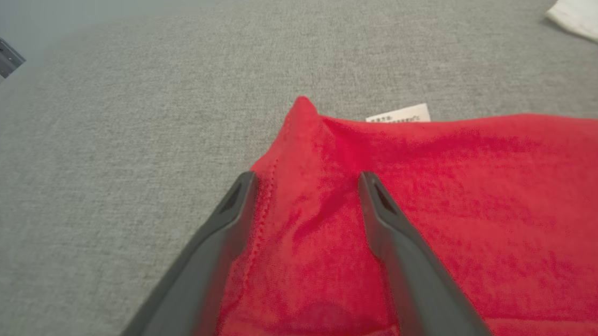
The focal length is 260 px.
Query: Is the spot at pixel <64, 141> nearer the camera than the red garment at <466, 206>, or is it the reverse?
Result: Should be the red garment at <466, 206>.
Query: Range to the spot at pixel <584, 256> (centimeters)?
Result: Approximately 7.8 cm.
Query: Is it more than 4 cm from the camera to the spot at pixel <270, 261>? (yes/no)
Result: yes
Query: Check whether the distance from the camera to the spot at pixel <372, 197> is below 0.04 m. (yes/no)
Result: no
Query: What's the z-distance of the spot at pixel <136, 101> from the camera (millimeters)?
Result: It's roughly 150 mm from the lens.
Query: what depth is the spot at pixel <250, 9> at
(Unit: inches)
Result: Roughly 7.7 in from the viewpoint.
